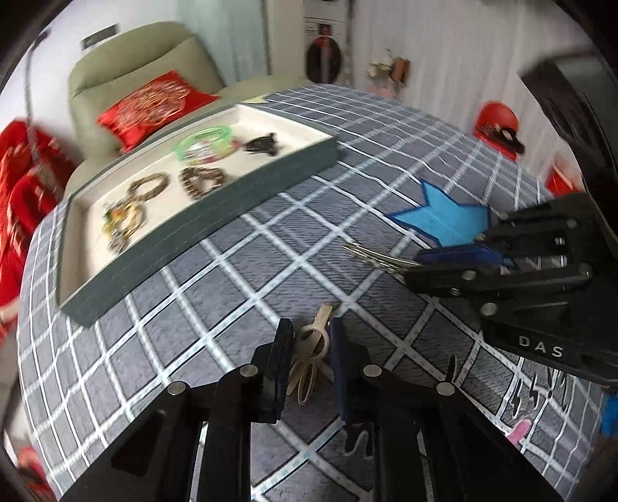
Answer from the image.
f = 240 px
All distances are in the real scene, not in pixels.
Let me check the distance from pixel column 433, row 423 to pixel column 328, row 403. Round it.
7 cm
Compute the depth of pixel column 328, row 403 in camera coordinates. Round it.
11 cm
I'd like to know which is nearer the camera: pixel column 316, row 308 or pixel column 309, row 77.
Pixel column 316, row 308
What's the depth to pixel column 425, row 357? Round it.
12 cm
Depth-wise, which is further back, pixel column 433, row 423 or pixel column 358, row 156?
Pixel column 358, row 156
